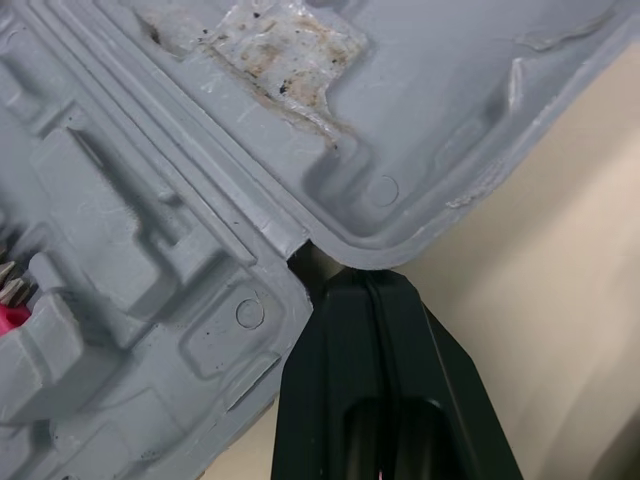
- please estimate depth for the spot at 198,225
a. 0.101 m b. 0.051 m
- a
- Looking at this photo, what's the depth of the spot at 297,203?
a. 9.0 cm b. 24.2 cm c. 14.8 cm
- a
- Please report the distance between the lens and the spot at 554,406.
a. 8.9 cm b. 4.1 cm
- a
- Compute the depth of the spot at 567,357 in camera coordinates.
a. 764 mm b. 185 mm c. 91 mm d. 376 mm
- c
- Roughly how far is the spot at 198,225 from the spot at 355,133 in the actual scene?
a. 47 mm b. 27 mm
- a
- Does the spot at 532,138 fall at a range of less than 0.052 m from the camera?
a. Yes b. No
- b
